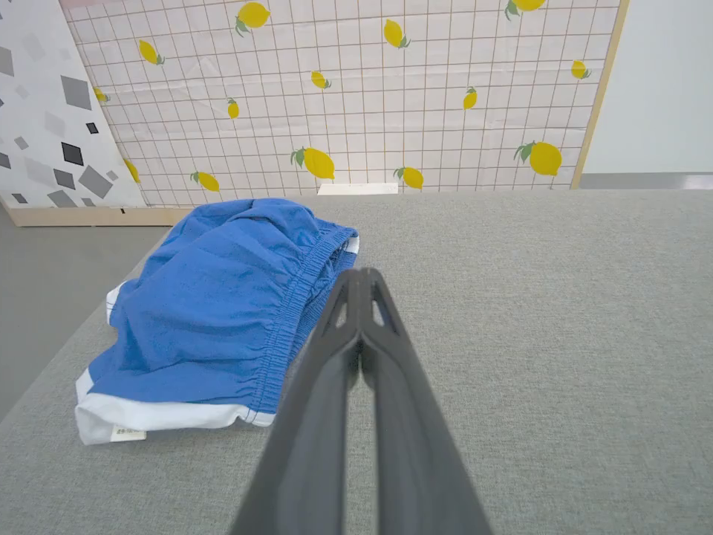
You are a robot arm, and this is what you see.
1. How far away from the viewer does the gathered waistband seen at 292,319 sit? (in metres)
The camera is 0.257 metres from the gathered waistband seen at 292,319.
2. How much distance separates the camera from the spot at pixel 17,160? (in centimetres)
Somewhere near 102.9 centimetres.
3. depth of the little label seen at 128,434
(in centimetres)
The camera is 21.7 centimetres from the little label seen at 128,434.
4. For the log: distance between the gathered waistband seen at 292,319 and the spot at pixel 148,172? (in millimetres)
I get 996 millimetres.
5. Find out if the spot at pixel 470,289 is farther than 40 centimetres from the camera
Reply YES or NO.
NO
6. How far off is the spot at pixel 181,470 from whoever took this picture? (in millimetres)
About 220 millimetres.
